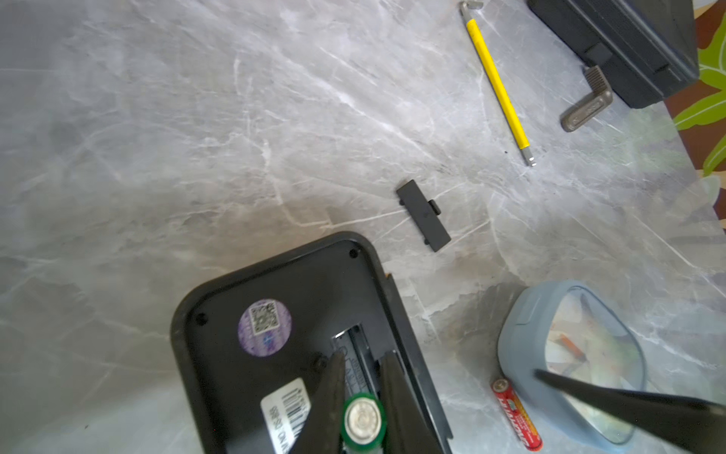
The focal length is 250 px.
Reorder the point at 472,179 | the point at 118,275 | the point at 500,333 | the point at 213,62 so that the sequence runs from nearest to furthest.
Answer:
1. the point at 118,275
2. the point at 213,62
3. the point at 500,333
4. the point at 472,179

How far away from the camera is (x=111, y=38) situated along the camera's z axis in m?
0.154

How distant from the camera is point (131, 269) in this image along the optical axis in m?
0.135

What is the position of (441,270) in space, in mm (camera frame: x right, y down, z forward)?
(63, 34, 202)

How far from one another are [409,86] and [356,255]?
0.167 m

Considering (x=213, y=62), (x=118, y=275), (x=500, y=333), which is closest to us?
(x=118, y=275)

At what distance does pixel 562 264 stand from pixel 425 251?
0.523 feet

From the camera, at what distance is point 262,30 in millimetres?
192

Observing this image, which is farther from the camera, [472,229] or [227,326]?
[472,229]

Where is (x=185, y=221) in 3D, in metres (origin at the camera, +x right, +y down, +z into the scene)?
(-0.102, -0.002, 0.148)

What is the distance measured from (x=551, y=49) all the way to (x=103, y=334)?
50.3cm

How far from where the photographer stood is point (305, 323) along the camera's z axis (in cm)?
12.5

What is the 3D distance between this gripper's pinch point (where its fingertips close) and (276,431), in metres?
0.053

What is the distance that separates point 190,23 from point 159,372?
0.205 m

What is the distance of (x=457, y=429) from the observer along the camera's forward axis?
7.05 inches

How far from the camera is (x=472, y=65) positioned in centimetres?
26.8

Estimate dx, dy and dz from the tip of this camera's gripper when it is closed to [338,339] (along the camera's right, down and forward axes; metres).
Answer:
(-0.012, 0.004, 0.034)

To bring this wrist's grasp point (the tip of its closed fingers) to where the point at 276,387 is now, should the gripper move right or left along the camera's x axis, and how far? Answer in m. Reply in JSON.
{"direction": "left", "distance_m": 0.038}

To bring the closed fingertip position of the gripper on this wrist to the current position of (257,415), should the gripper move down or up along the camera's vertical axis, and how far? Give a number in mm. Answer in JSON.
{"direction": "down", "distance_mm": 27}

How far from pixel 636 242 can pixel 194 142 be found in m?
0.467

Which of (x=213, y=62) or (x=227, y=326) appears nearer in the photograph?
(x=227, y=326)

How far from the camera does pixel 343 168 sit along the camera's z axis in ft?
0.625

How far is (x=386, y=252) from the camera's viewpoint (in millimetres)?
189

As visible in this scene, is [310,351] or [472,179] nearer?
[310,351]

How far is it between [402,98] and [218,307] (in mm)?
204

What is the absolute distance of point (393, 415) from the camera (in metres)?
0.066

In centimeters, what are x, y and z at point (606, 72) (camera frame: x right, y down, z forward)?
(33.3, -19.4, 34.5)
